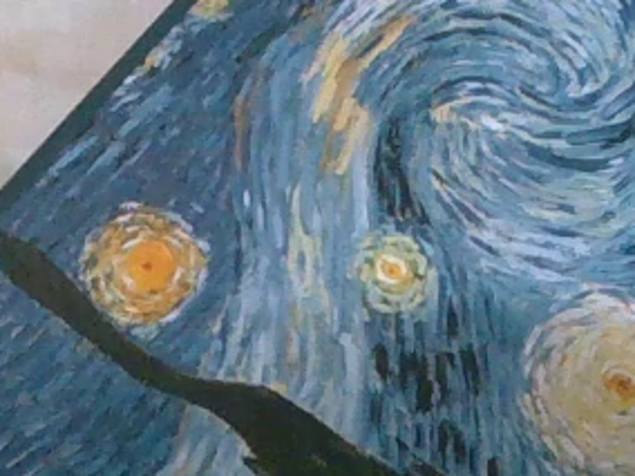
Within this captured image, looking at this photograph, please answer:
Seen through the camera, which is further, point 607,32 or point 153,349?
point 607,32

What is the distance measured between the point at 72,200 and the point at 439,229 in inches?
1.59

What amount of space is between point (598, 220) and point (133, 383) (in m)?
0.06

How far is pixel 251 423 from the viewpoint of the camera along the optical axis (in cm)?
8.9

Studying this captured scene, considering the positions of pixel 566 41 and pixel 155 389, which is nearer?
pixel 155 389

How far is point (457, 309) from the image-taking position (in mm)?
98

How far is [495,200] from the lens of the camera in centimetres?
10.3

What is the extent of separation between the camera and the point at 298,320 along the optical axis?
0.09 meters

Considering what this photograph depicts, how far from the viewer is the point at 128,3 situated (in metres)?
0.19

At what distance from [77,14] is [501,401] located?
0.428 feet

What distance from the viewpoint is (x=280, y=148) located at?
99 mm

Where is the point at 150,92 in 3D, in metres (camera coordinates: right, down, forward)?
(-0.019, -0.016, 0.098)

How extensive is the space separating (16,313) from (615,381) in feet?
0.22

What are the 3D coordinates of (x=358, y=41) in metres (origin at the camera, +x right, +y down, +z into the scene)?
(0.005, -0.023, 0.106)

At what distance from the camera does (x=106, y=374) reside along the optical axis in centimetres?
8.7

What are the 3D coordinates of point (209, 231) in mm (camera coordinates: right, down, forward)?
(-12, -1, 94)

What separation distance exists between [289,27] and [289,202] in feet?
0.07

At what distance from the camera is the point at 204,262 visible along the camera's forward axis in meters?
0.09

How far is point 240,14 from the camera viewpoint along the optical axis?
10.3cm
